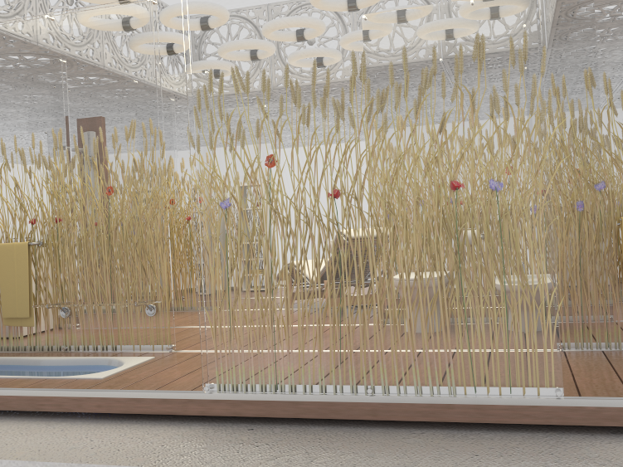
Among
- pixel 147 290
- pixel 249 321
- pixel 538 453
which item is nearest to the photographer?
pixel 538 453

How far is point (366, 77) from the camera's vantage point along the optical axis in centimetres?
364

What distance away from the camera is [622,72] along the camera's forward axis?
177 inches

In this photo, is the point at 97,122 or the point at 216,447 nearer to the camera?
the point at 216,447

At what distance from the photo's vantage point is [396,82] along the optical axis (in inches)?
142

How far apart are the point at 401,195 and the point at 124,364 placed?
93.5 inches

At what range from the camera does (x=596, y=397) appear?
3461 millimetres

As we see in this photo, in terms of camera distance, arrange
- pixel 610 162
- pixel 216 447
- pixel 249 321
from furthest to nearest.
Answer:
pixel 610 162 > pixel 249 321 > pixel 216 447

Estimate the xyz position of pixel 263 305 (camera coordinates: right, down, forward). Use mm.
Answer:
(-250, 374, 3814)

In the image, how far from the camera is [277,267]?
3.79 meters

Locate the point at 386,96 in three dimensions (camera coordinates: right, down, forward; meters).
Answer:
(0.37, -0.67, 3.62)

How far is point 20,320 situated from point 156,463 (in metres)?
2.80

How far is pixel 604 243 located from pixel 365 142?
6.00ft

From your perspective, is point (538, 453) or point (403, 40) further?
point (403, 40)

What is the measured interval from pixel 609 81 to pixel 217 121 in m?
2.41

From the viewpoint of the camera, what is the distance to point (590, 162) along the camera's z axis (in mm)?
4558

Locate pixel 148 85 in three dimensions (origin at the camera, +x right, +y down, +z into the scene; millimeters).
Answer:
(-1193, -1089, 5327)

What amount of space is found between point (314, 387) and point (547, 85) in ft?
7.84

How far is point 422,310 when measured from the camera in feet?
11.8

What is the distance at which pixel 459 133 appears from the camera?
11.6 feet

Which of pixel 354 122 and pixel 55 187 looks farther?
pixel 55 187

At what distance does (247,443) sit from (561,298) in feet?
7.28

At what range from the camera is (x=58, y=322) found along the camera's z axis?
5.58 metres
